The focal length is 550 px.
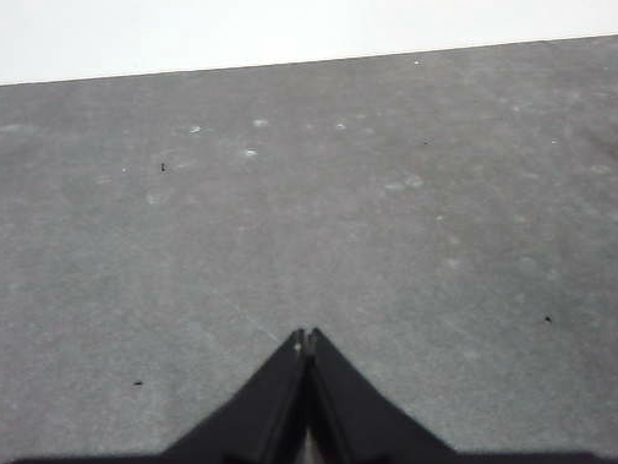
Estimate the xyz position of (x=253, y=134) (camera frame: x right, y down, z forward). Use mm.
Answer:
(-53, -95, 539)

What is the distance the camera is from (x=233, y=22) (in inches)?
27.47

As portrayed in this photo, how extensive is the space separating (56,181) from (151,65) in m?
0.295

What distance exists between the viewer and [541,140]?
1.659 feet

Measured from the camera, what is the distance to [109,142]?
53.2cm

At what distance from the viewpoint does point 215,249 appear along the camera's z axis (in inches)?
14.72

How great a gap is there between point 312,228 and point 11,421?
0.214m

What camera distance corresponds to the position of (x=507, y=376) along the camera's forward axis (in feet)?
0.898

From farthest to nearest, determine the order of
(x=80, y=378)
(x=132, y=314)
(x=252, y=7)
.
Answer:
(x=252, y=7), (x=132, y=314), (x=80, y=378)

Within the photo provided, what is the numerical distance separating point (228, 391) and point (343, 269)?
0.113 meters

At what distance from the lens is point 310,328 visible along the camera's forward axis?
0.999 feet

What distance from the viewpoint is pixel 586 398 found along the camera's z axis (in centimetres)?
26.1

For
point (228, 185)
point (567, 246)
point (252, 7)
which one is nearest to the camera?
point (567, 246)

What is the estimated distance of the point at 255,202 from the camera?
42.6 cm

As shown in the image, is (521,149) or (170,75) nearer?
(521,149)

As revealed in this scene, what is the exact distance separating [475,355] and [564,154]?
0.266 meters

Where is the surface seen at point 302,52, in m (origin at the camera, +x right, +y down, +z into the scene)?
(-0.008, -0.237, 0.734)

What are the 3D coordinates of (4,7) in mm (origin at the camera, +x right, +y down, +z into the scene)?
(-350, -258, 641)

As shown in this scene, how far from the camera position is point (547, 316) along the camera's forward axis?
30.9 centimetres

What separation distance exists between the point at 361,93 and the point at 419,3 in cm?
19.1

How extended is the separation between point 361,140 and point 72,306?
0.298 meters

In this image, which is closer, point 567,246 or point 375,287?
point 375,287

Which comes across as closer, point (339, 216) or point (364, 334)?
point (364, 334)
